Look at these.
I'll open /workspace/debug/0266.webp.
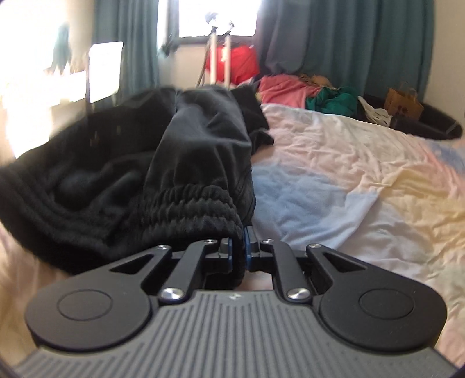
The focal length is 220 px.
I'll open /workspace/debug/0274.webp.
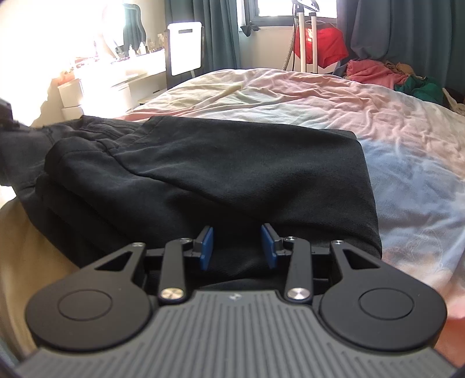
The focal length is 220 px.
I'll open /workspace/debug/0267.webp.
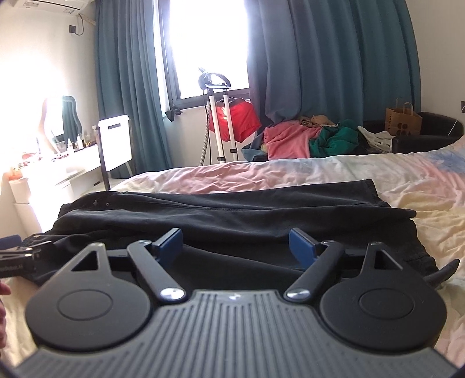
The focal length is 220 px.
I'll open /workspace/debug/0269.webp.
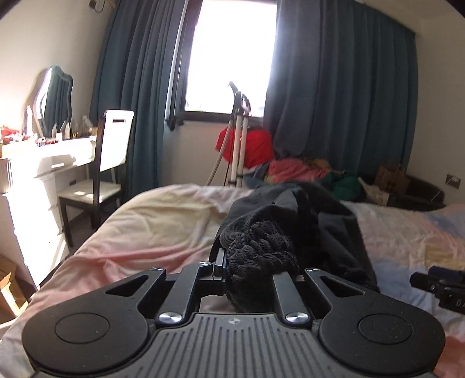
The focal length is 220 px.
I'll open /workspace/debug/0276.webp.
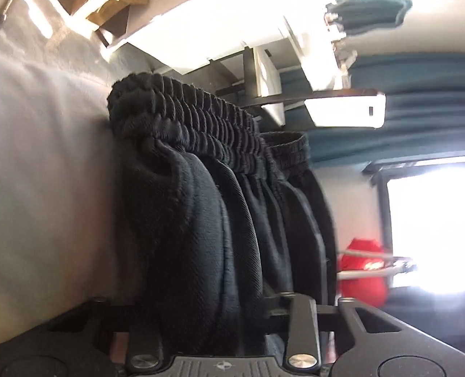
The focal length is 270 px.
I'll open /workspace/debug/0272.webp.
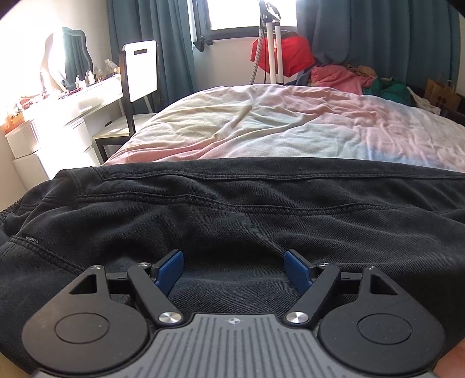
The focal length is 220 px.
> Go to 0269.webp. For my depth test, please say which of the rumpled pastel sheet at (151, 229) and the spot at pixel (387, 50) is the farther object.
The spot at pixel (387, 50).
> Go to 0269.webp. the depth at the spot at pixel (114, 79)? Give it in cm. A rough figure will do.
About 129 centimetres.
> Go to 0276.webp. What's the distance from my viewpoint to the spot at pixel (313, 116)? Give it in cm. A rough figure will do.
About 130 centimetres.
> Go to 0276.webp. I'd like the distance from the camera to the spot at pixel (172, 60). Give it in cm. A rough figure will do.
About 110 centimetres.
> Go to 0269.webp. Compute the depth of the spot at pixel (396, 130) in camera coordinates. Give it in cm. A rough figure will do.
About 157 centimetres.
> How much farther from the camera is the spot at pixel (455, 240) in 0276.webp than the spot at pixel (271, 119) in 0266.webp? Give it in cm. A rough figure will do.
81 centimetres.
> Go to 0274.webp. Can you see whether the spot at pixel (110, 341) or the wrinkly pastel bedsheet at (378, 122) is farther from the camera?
The wrinkly pastel bedsheet at (378, 122).
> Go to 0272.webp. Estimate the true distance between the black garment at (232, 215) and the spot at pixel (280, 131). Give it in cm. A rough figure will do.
About 26 centimetres.
